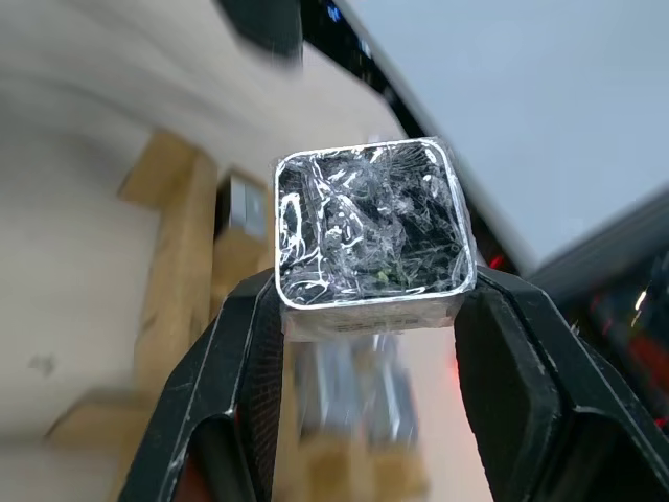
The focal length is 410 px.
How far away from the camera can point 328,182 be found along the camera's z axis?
0.324 ft

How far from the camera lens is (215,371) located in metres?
0.064

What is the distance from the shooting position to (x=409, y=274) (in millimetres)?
85

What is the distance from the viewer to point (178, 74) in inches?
13.31

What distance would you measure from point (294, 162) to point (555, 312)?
0.218 ft

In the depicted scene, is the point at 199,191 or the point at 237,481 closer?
the point at 237,481

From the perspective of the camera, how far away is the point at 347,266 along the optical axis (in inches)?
3.45

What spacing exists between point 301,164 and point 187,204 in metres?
0.123

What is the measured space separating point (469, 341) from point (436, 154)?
45mm

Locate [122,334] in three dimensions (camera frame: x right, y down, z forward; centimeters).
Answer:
(-9.2, 3.7, 18.3)

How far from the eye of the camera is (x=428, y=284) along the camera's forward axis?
8.4cm

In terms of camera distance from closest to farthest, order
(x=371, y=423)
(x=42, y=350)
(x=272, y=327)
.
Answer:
1. (x=272, y=327)
2. (x=42, y=350)
3. (x=371, y=423)

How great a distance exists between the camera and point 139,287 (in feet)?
0.664

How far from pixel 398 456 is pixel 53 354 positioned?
15.7 cm

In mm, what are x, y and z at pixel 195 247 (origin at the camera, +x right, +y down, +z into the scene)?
(-63, -1, 193)

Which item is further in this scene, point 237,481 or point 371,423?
point 371,423

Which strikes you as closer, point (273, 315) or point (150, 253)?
point (273, 315)

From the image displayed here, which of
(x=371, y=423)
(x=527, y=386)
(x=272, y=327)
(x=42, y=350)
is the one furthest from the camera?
(x=371, y=423)

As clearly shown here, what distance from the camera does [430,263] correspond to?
86 millimetres

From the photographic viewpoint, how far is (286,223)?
95mm

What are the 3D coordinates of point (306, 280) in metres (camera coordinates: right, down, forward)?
(-0.005, 0.006, 0.087)

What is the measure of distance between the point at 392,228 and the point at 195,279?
11.7 centimetres
